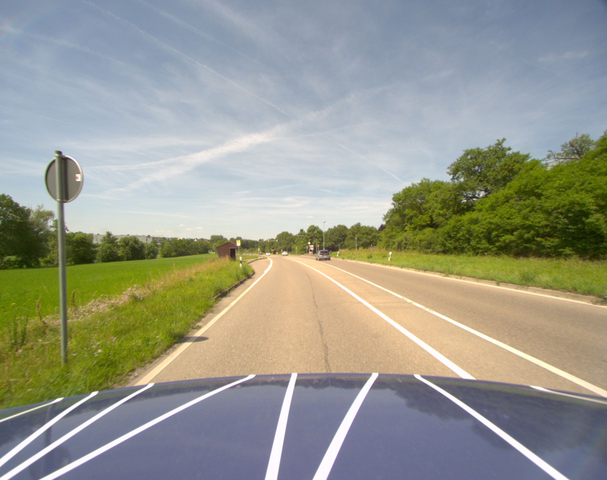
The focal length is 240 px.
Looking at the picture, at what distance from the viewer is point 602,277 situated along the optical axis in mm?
7874

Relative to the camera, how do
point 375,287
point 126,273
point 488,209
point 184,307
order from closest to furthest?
1. point 184,307
2. point 375,287
3. point 488,209
4. point 126,273

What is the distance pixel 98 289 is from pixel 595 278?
23300 millimetres

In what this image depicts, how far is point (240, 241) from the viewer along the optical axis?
101 feet

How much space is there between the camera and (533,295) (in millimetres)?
7350

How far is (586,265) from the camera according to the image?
11655mm

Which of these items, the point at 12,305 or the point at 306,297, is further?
the point at 12,305

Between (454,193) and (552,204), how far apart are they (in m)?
13.0

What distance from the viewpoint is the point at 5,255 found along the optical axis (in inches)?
2333

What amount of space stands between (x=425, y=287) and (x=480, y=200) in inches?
858

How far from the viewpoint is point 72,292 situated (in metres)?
13.4

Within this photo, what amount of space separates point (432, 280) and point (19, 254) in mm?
92535

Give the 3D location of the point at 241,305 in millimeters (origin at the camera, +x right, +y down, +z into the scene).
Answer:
(-2002, 2072, 7348)

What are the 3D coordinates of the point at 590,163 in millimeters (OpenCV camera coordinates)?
(15875, -4172, 14218)

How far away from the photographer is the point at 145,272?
3021cm

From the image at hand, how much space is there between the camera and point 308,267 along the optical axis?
72.8 ft

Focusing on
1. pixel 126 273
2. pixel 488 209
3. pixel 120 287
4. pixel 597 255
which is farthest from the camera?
pixel 126 273

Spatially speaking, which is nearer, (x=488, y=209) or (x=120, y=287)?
(x=120, y=287)

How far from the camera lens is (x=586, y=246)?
39.5ft

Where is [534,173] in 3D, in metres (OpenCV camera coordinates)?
(14.83, -4.20, 16.30)

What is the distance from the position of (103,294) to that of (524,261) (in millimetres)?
22763

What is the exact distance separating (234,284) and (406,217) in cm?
4135

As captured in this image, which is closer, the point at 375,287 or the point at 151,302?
the point at 151,302
